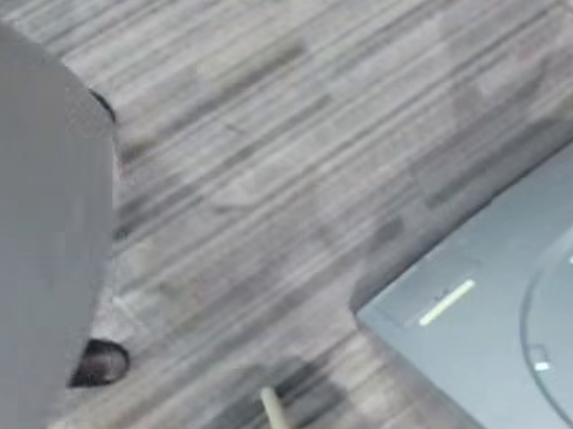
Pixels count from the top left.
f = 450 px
Query: What's the depth to the surface at [49, 247]? No need to be exact. Tell me briefly.
Result: Estimated at 10 centimetres.
Query: Depth estimate for the surface at [483, 261], please. No need to be exact. Tell me briefly.
Result: About 67 centimetres.
Query: What distance separates the surface at [335, 49] from the camera? No need to be exact. Answer in a sentence.
Result: The camera is 71 centimetres from the surface at [335, 49].
Query: depth from camera for the surface at [131, 62]
No need to be exact. Answer in a sentence.
Result: It's 59 centimetres away.
Query: distance from camera to the surface at [410, 117]? No need to be exact. Answer in a sentence.
Result: It's about 75 centimetres away.
Query: From the camera, how far is the surface at [271, 145]? No need to be exact. Answer in a sentence.
Result: The surface at [271, 145] sits about 67 centimetres away.
Query: Range to the surface at [194, 122]? No need to be exact. Answer in a sentence.
Result: The camera is 63 centimetres from the surface at [194, 122].
